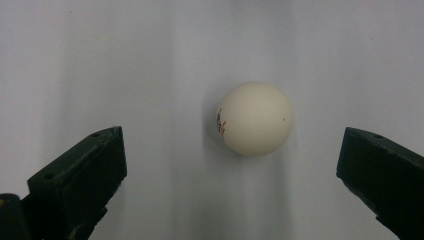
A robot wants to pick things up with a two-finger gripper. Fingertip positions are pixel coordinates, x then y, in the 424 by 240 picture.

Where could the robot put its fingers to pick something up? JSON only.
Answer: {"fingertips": [[213, 87], [286, 161]]}

